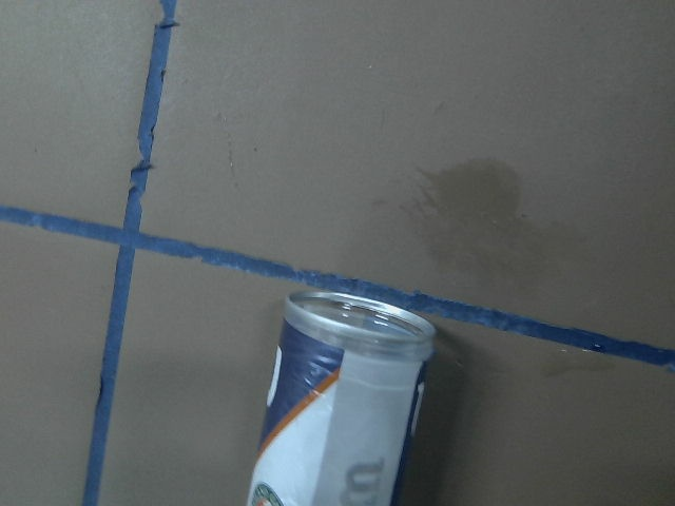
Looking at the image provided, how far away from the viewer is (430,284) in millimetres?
275

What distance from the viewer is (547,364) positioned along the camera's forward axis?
10.61 inches

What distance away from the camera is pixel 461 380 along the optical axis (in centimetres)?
27.5

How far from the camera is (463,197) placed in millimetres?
270

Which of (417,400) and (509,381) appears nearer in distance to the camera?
(417,400)

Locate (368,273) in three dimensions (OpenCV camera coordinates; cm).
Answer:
(1.7, 1.0, 27.8)

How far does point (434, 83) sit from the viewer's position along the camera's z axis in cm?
26.9

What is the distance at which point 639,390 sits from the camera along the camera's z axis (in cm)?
26.4

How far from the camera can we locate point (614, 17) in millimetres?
257

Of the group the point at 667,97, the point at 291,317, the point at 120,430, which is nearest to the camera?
the point at 291,317

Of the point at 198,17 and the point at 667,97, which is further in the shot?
the point at 198,17

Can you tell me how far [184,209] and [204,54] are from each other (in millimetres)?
90

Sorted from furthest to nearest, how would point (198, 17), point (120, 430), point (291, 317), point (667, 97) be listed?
point (120, 430), point (198, 17), point (667, 97), point (291, 317)

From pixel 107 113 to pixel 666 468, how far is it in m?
0.376

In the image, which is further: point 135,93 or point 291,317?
point 135,93

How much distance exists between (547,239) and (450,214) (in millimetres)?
54

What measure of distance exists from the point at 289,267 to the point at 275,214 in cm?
3.1

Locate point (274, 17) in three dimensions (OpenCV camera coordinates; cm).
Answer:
(-3.6, -13.5, 27.8)

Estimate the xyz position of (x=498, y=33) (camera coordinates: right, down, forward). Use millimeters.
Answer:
(86, -120, 264)

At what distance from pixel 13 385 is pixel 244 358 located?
6.05 inches

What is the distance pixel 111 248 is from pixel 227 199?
78 millimetres

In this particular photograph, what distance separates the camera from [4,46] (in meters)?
0.298

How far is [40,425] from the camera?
0.310m
